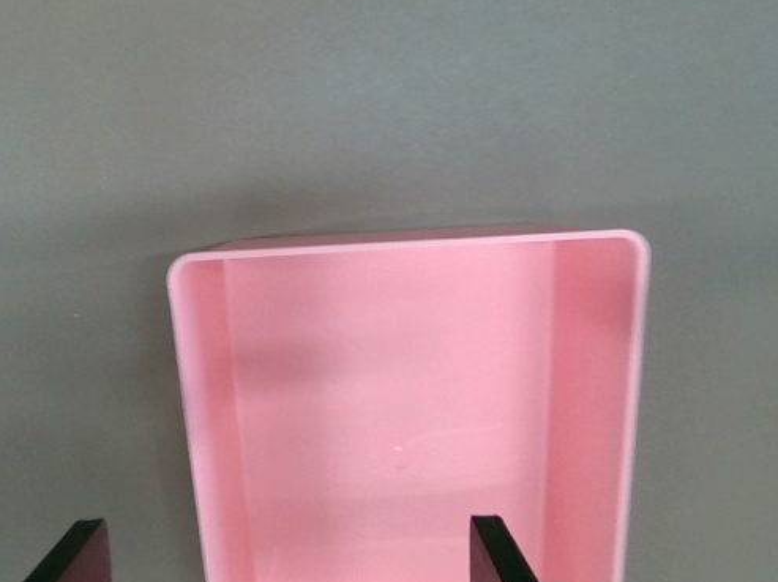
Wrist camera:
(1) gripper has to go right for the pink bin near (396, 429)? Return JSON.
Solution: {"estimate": true}
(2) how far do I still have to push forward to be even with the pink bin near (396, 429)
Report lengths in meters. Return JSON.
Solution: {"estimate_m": 0.264}
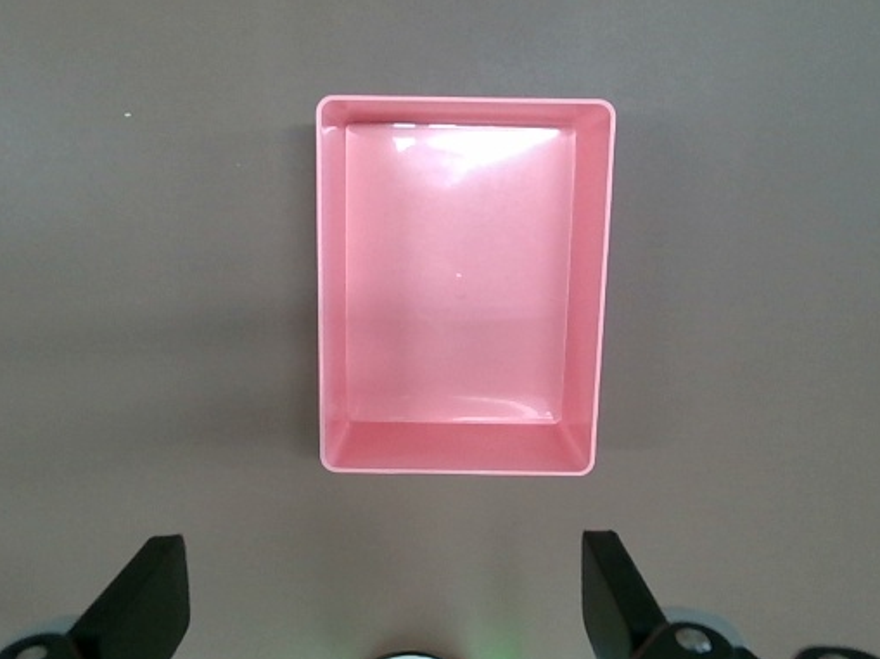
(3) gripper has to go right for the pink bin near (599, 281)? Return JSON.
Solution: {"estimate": true}
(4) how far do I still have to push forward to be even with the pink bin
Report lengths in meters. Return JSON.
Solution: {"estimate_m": 0.408}
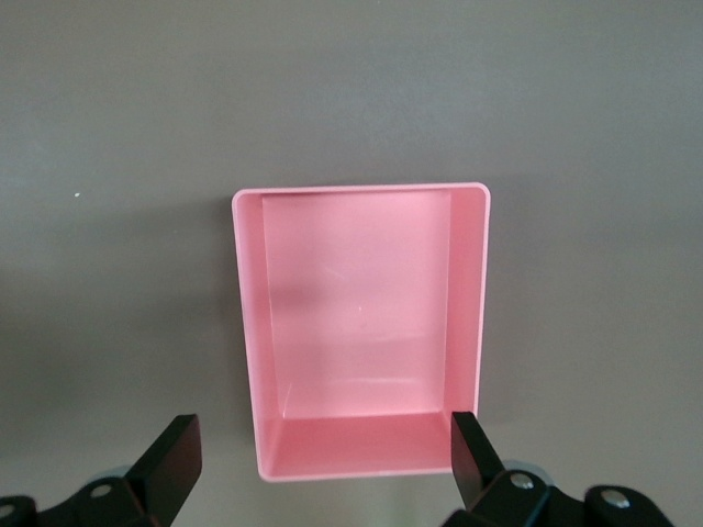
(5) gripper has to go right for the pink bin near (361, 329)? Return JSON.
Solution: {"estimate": true}
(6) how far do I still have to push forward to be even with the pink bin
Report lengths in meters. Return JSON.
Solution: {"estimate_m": 0.364}
